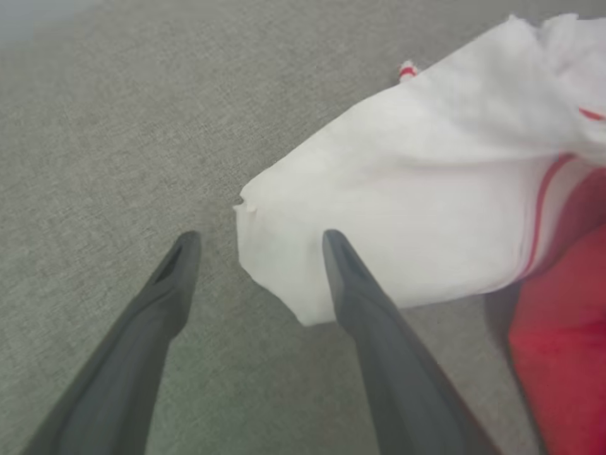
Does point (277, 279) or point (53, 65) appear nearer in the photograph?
point (277, 279)

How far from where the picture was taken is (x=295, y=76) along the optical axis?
0.17 m

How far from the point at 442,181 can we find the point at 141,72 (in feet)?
0.56

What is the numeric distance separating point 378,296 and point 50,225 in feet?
0.47

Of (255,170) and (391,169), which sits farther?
(255,170)

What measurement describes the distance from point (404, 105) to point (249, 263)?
8.7cm

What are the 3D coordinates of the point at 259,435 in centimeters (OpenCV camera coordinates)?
(-1.6, 7.7, 11.3)

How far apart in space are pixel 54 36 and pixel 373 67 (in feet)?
0.68

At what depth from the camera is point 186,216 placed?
0.14 m

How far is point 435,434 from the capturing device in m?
0.05

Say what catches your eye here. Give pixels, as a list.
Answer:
- white sleeve (408, 208)

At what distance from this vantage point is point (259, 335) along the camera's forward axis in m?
0.12

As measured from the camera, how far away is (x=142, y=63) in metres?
0.17

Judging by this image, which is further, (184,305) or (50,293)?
(50,293)

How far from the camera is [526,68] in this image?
97 millimetres

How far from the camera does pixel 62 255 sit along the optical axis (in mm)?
125

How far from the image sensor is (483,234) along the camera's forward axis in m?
0.12

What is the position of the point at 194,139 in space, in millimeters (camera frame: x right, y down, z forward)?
(-55, -45, 151)
